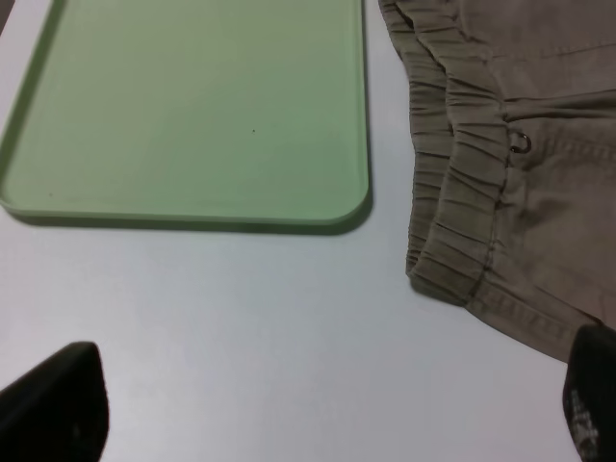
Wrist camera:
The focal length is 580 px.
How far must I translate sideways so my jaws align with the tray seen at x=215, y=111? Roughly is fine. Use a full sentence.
Laterally, the tray seen at x=215, y=111 lies away from the gripper tips by 8cm to the left.
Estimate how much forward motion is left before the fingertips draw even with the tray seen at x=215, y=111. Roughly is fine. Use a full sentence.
The along-axis distance from the fingertips to the tray seen at x=215, y=111 works out to 35cm.
